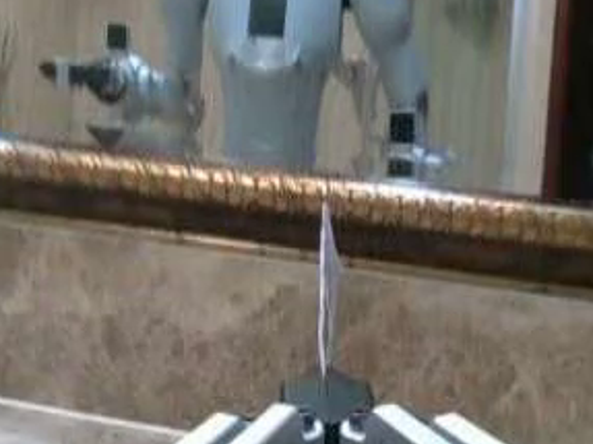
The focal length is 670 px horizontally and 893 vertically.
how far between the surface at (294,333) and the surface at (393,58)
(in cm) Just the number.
87.6
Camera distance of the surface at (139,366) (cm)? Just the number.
58.8
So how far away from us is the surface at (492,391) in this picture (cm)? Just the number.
54.6
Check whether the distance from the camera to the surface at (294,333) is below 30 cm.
no
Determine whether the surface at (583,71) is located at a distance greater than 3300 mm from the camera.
no
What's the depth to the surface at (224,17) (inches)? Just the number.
52.8
